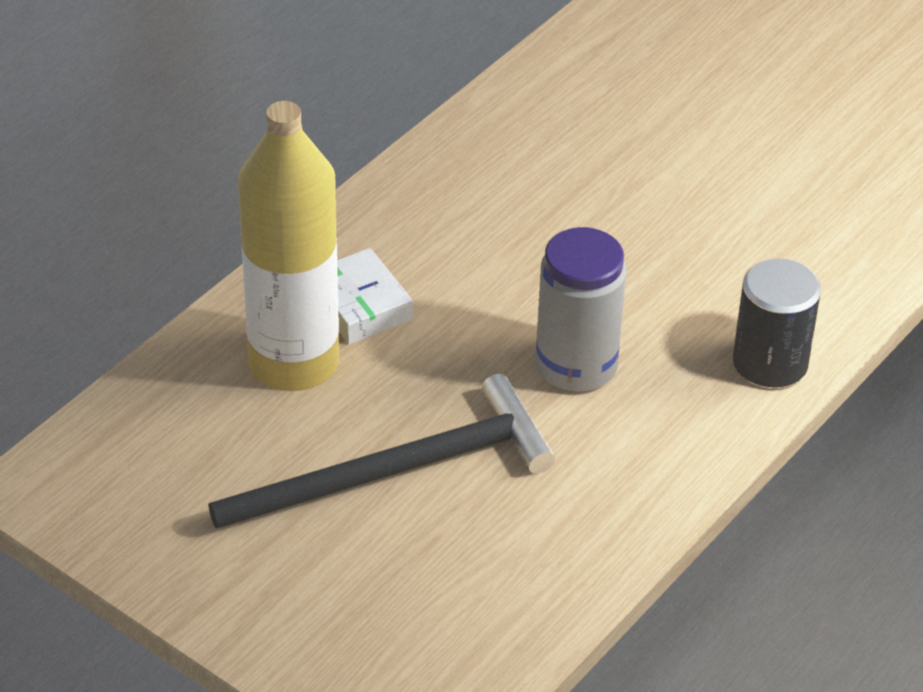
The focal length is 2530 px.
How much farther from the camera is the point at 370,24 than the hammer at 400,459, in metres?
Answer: 1.70 m
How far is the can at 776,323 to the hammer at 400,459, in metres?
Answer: 0.38 m
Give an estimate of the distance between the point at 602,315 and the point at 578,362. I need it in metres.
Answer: 0.06 m
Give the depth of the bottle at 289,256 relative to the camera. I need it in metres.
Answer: 2.29 m
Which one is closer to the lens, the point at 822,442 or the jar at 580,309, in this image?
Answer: The jar at 580,309
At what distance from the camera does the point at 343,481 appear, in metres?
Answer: 2.31 m
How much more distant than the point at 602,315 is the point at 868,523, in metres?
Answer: 0.95 m
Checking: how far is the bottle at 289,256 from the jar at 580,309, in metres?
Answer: 0.27 m
